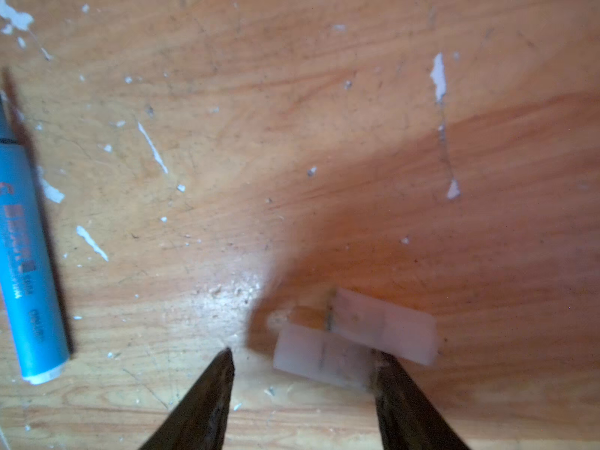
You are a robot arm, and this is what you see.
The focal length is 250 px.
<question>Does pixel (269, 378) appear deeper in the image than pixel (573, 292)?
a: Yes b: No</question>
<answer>a</answer>
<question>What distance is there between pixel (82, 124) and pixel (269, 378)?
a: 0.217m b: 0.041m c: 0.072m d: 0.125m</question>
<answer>d</answer>
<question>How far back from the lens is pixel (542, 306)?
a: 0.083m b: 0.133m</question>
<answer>a</answer>
